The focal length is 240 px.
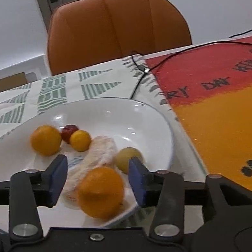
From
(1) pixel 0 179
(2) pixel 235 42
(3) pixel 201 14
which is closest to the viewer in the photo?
(1) pixel 0 179

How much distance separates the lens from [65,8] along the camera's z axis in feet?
2.355

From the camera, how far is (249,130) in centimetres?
26.3

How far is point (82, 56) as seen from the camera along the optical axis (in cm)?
73.0

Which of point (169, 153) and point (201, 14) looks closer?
point (169, 153)

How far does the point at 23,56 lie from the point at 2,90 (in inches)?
12.18

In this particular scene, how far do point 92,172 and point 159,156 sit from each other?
2.38 inches

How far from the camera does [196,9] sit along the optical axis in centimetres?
118.7

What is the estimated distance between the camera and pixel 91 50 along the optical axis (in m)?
0.746

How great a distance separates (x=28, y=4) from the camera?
4.671ft

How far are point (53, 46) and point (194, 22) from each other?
3.083ft

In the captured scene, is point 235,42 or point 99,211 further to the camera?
point 235,42

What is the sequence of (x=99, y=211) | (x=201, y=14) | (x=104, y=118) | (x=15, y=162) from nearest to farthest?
(x=99, y=211), (x=15, y=162), (x=104, y=118), (x=201, y=14)

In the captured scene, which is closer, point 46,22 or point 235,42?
point 235,42

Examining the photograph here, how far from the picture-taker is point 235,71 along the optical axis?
0.392 m

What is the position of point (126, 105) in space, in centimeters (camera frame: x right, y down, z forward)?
(0.1, -2.5, 28.6)

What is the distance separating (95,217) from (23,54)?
1.692m

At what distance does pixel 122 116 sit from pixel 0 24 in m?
1.627

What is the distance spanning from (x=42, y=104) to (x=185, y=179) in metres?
0.303

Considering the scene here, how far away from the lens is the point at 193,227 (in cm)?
15.7

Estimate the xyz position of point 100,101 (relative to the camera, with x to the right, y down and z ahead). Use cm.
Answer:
(-3.2, -3.1, 30.5)

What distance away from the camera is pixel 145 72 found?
1.389 ft

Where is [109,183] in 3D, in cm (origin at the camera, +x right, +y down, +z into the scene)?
(-1.2, 4.5, 18.4)
